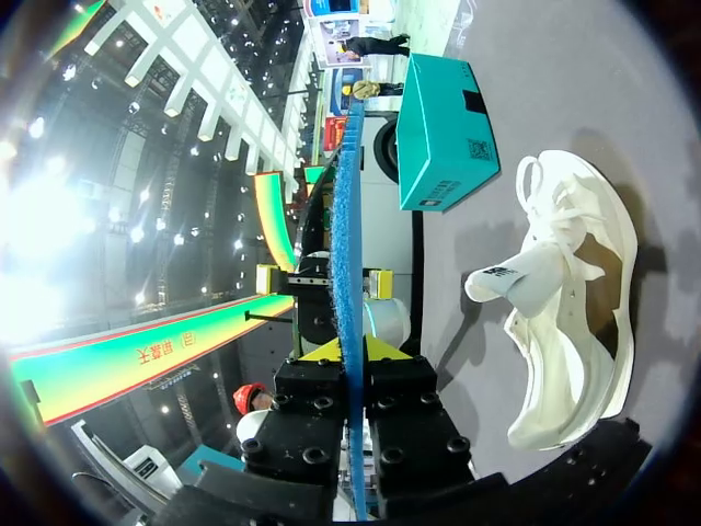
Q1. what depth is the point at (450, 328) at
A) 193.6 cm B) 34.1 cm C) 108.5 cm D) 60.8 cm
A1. D)

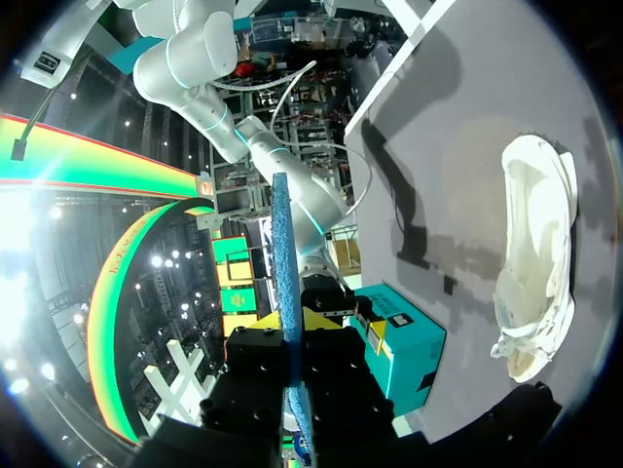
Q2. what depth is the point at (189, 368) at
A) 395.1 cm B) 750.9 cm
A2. A)

